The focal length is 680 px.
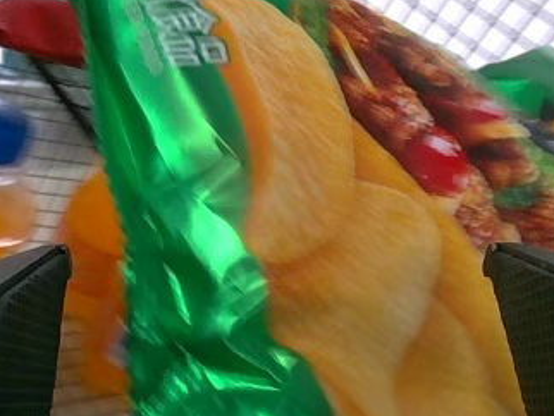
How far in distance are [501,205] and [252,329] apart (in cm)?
7.3

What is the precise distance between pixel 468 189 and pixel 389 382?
0.183 feet

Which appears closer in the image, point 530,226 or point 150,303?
point 150,303

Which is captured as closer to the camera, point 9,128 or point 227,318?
point 227,318

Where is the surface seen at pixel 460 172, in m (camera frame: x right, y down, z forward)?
(0.038, -0.007, 0.146)

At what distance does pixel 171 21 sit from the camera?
0.120 metres

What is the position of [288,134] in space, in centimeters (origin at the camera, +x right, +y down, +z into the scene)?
(0.2, -1.2, 11.7)

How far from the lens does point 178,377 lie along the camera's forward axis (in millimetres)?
99

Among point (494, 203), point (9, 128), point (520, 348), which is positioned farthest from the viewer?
point (9, 128)

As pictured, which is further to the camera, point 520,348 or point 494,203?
point 494,203

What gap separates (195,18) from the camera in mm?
122

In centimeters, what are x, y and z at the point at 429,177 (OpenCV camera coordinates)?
(3.0, -0.6, 13.9)

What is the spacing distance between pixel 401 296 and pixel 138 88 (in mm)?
55

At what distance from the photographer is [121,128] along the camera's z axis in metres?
0.114

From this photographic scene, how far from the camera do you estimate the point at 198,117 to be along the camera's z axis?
11.0 cm

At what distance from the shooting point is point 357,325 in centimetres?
10.4

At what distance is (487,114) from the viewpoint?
0.165m

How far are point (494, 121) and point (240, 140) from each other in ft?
0.256

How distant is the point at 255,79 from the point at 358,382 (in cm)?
5.4

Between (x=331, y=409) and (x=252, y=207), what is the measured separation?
0.033 metres

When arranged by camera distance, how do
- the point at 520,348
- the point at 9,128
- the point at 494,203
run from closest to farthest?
the point at 520,348 < the point at 494,203 < the point at 9,128

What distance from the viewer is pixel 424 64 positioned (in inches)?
6.53

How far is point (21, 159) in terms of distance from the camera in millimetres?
255
